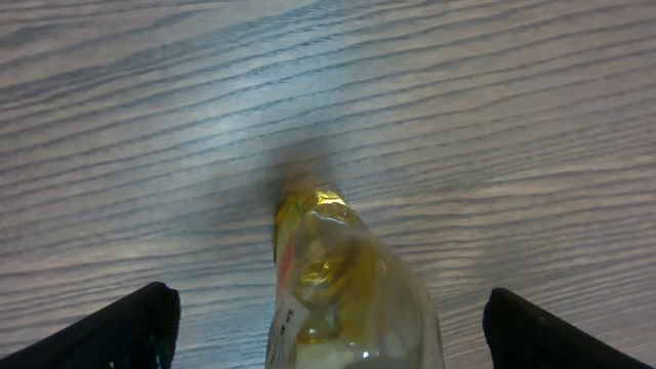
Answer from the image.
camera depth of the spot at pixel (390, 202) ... 21 cm
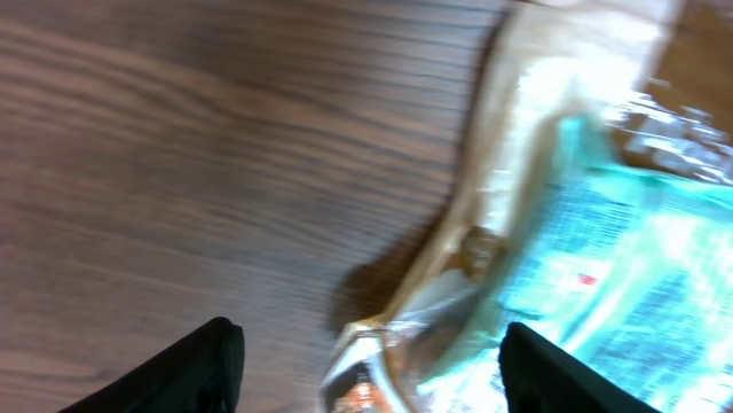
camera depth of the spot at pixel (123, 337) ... 19 cm
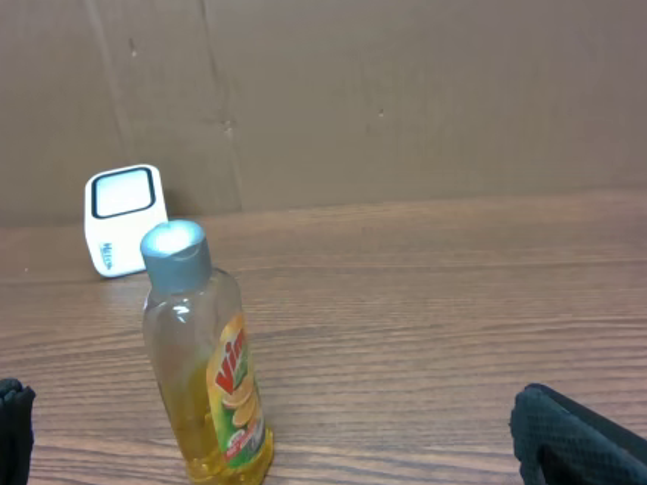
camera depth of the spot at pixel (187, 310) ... 22 cm
